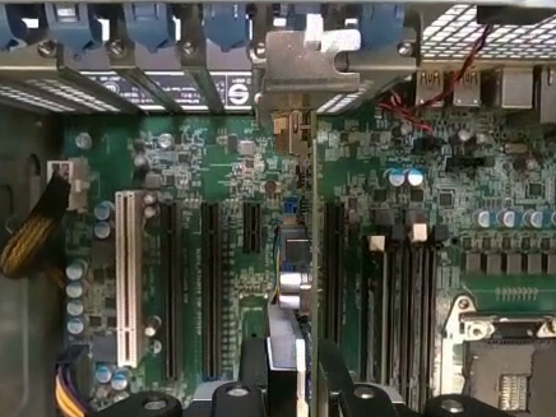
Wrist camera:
Which is closer: point 554,87, point 124,23? Reply in plain English.

Between point 124,23 and point 554,87, the nearer to the camera turns out to be point 124,23.

In this picture, how far from the camera is point 205,211? Reply in plain English.

From where the picture was taken, point 205,211 is about 24.4 centimeters away.

Camera distance of point 246,190? Reply in plain English.

The distance from the camera to point 246,190 is 25.2 centimeters.

dist point 246,190 to point 406,72? Reply in plain English.

The straight-line distance between point 246,190 and point 406,72 is 12.2 centimeters.

Please tell me the depth of point 338,139 as seen from the camera. Reply in plain English.

Seen from the camera, point 338,139 lies at a depth of 25.4 centimeters.

Looking at this photo, what's the depth of point 143,273? Reply in plain English.

Point 143,273 is at a depth of 25.1 centimeters.

